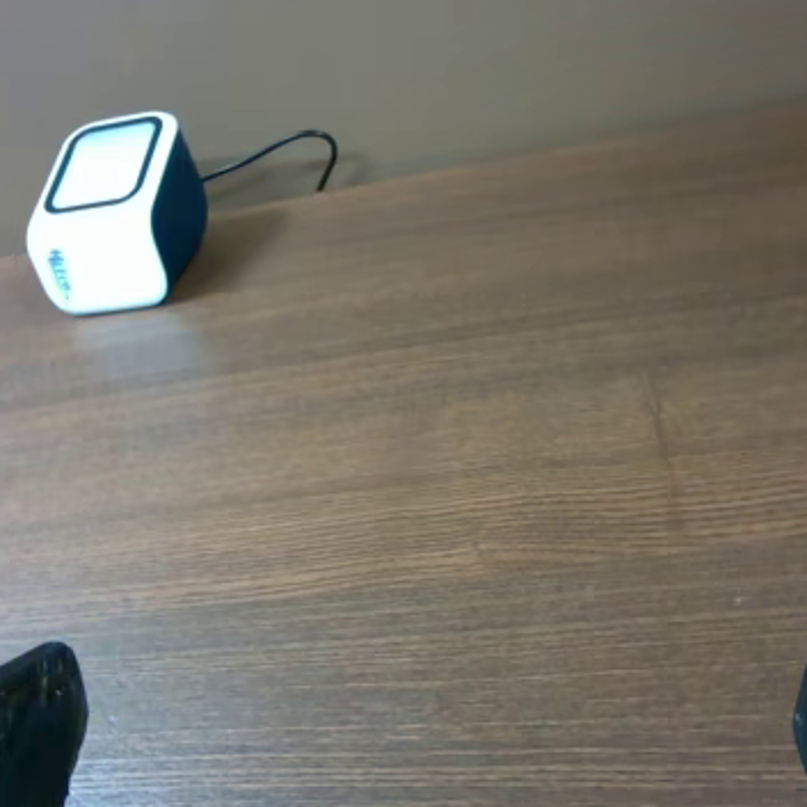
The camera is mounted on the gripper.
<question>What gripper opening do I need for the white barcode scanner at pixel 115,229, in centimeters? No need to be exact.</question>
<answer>11</answer>
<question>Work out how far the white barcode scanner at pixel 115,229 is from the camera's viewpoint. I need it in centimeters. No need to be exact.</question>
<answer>45</answer>
